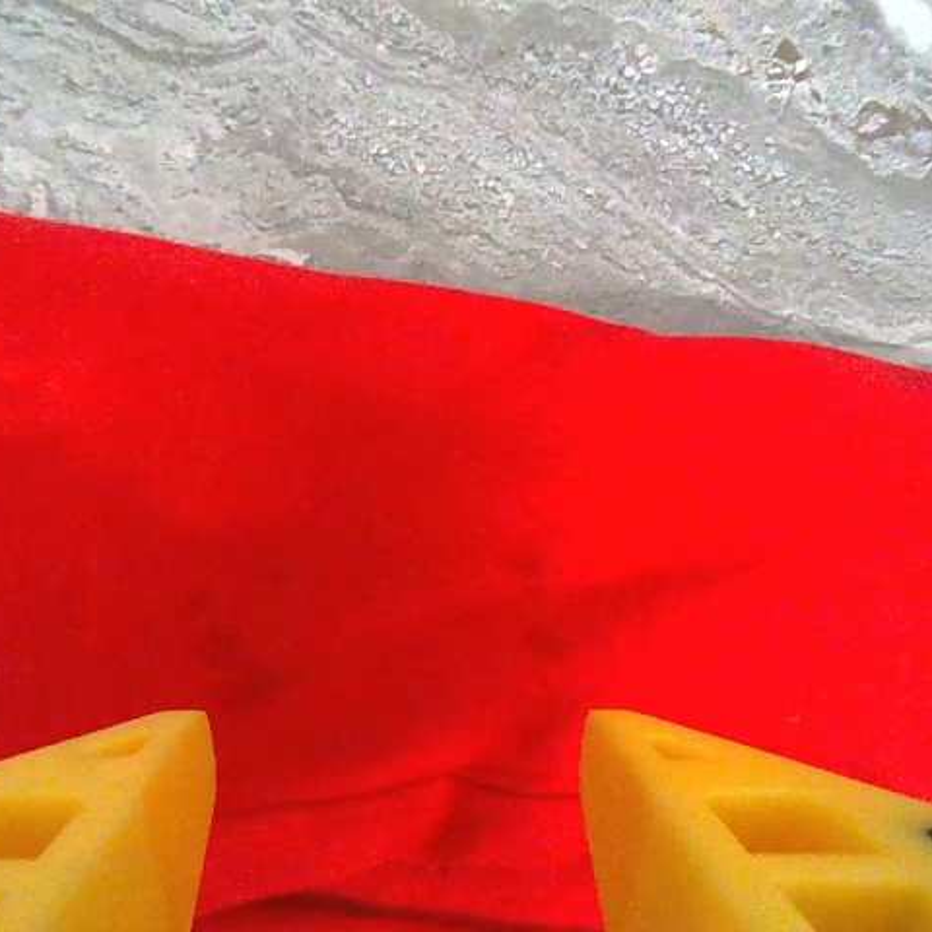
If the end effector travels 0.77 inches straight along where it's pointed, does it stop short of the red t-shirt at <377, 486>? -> Yes
